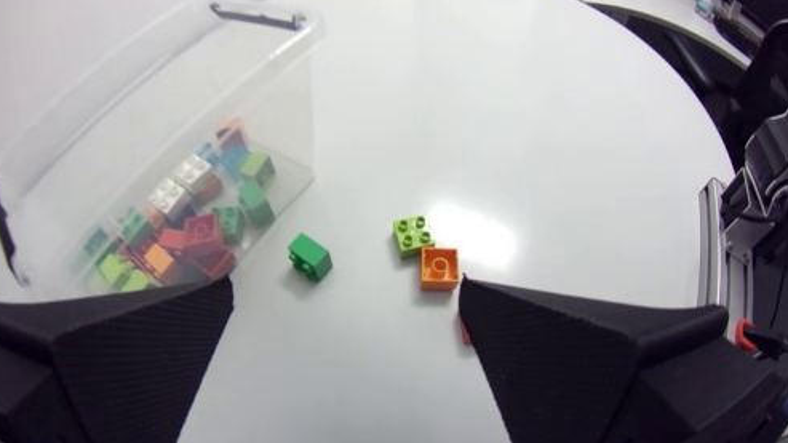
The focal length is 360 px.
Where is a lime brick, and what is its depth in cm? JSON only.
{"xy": [411, 232], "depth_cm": 31.8}
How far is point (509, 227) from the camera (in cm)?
33.1
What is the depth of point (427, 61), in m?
0.503
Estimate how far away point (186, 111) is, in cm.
37.0
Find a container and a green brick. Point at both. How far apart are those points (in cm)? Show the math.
Container: pixel (104, 123), depth ≈ 29.2 cm
Green brick: pixel (312, 258), depth ≈ 29.9 cm
Gap in the image plane ≈ 23.9 cm
Depth gap = 29.9 − 29.2 = 0.7 cm
Straight-line distance = √(gap in the image plane² + depth gap²) = √(23.9² + 0.7²) = 23.9 cm
